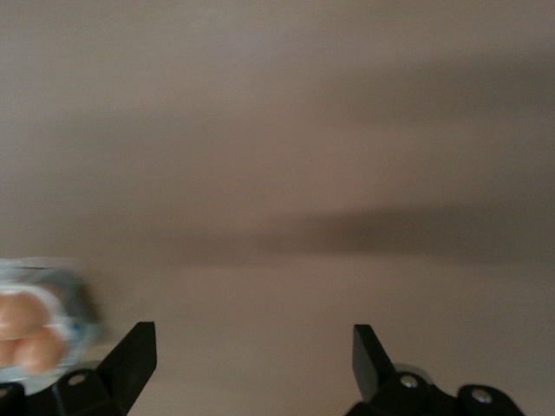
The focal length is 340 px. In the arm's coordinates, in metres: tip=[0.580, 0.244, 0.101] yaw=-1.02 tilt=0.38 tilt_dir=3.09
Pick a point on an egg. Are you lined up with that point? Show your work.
Egg: pixel (39, 351)
Spot straight below the gripper: (292, 236)
Error right in the image ≈ -0.227 m
Error up in the image ≈ -0.122 m
Image right, in the arm's axes = (cos(yaw), sin(yaw)) = (cos(-1.02), sin(-1.02)) = (0.523, -0.852)
Image up, in the arm's axes = (-sin(yaw), cos(yaw)) = (0.852, 0.523)
Move = error right * image right + error up * image up = -0.227 * (0.523, -0.852) + (-0.122) * (0.852, 0.523) = (-0.223, 0.130) m
Goal = tip + move = (0.580, 0.244) + (-0.223, 0.130) = (0.357, 0.374) m
Distance to move = sqrt((-0.223)^2 + 0.130^2) = 0.258 m
Lined up (within 0.02 m)? 0.258 >= 0.02, so no
